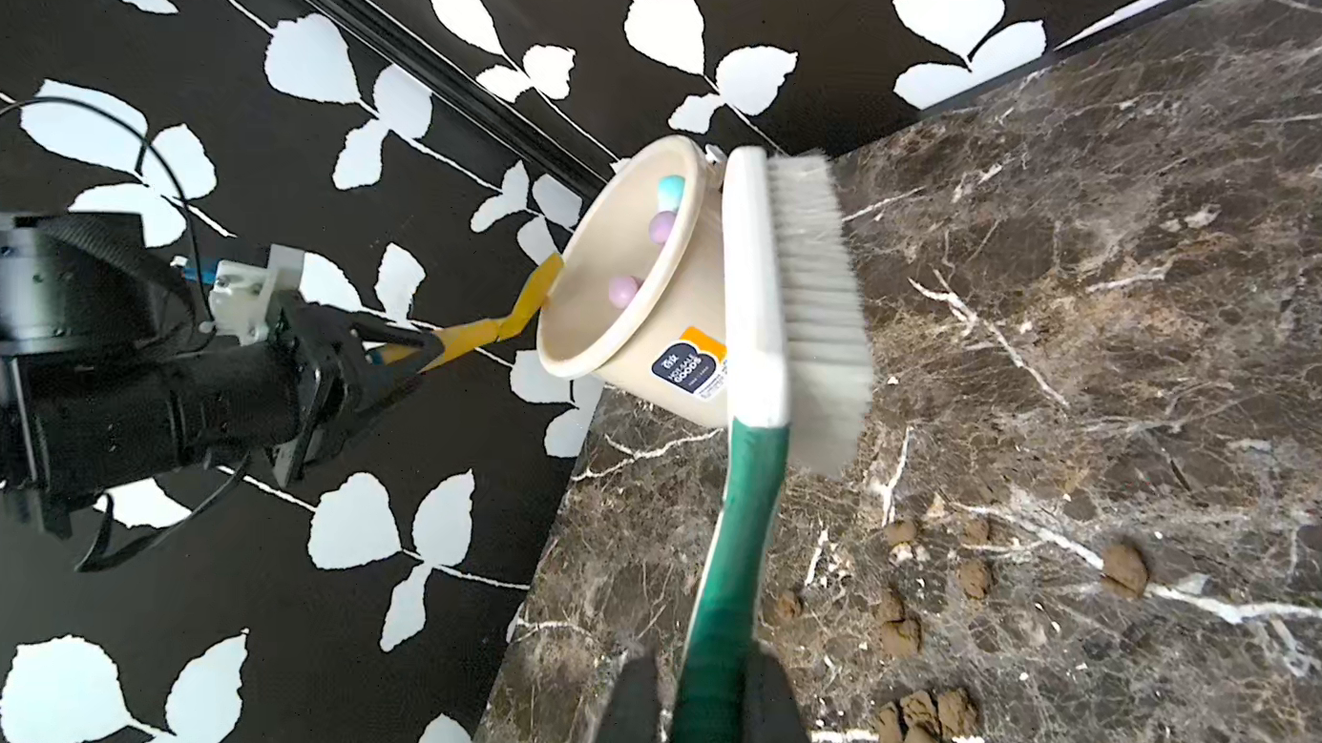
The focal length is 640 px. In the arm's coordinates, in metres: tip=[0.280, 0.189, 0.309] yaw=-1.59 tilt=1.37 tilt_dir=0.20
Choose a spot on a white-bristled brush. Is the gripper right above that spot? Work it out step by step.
White-bristled brush: pixel (799, 300)
Where the gripper would land: (699, 680)
Error right in the picture ≈ 0.021 m
Error up in the picture ≈ 0.068 m
Picture right, in the arm's axes = (cos(yaw), sin(yaw)) = (cos(-1.59), sin(-1.59)) = (-0.019, -1.000)
Picture up, in the arm's axes = (-sin(yaw), cos(yaw)) = (1.000, -0.019)
Move = error right × picture right + error up × picture up = 0.021 × (-0.019, -1.000) + 0.068 × (1.000, -0.019) = (0.068, -0.022) m
Target = tip + move = (0.280, 0.189) + (0.068, -0.022) = (0.348, 0.167) m
Distance to move = √(0.068² + (-0.022)²) = 0.071 m
Lined up (within 0.02 m)? 0.071 ≥ 0.02, so no
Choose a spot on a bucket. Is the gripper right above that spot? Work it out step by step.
Bucket: pixel (640, 321)
Where the gripper would land: (699, 680)
Error right in the picture ≈ -0.188 m
Error up in the picture ≈ 0.291 m
Picture right, in the arm's axes = (cos(yaw), sin(yaw)) = (cos(-1.59), sin(-1.59)) = (-0.019, -1.000)
Picture up, in the arm's axes = (-sin(yaw), cos(yaw)) = (1.000, -0.019)
Move = error right × picture right + error up × picture up = -0.188 × (-0.019, -1.000) + 0.291 × (1.000, -0.019) = (0.295, 0.182) m
Target = tip + move = (0.280, 0.189) + (0.295, 0.182) = (0.575, 0.371) m
Distance to move = √(0.295² + 0.182²) = 0.347 m
Lined up (within 0.02 m)? 0.347 ≥ 0.02, so no
